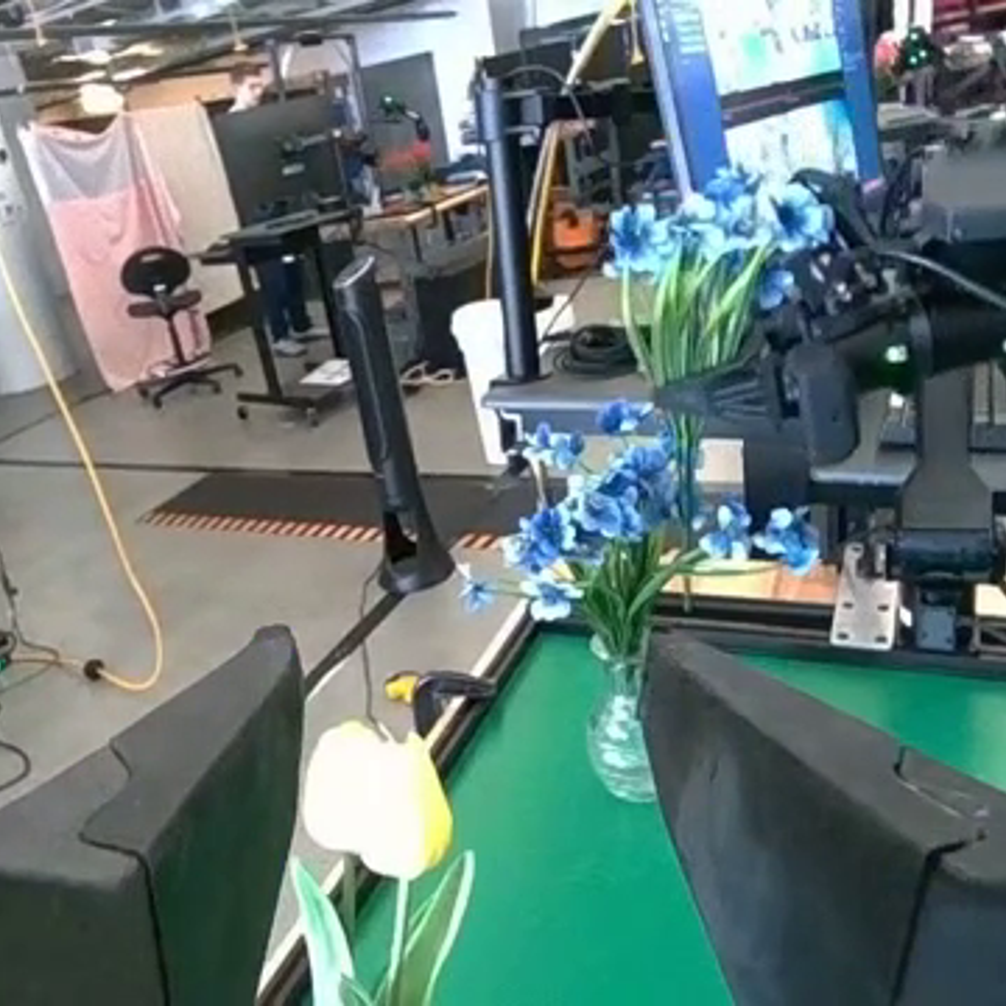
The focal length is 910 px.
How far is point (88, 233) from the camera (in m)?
5.682
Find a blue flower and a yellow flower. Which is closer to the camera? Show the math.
Blue flower: pixel (624, 414), depth ≈ 66.1 cm
Yellow flower: pixel (375, 800), depth ≈ 31.7 cm
Comparison: 31.7 < 66.1
Closer: yellow flower
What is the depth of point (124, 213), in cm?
567.2
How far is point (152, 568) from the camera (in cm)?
353.7
